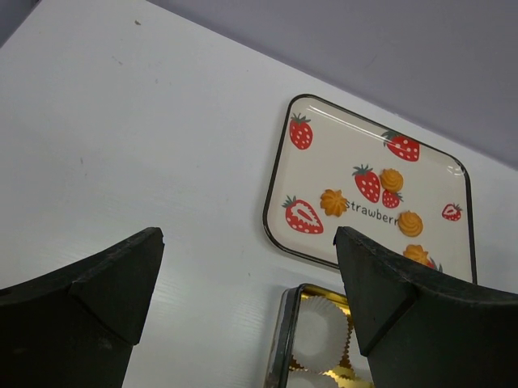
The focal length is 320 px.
Were the white paper cup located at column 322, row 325 moved across to the gripper's other side, would it appear left of the gripper in the image? Answer: yes
If the white paper cup switched sides relative to the gripper, would it end up on the camera's right? Answer: no
